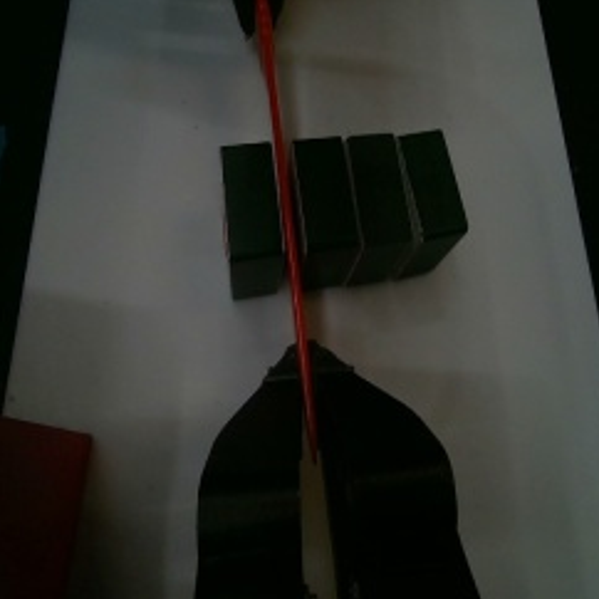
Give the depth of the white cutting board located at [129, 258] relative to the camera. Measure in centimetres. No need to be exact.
15 cm.
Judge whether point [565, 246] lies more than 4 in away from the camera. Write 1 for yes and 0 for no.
1
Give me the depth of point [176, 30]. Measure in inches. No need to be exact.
7 in.
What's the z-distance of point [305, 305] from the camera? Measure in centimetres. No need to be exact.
15 cm.
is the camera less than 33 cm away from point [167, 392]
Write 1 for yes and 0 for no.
1
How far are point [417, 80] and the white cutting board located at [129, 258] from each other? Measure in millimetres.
145 mm.
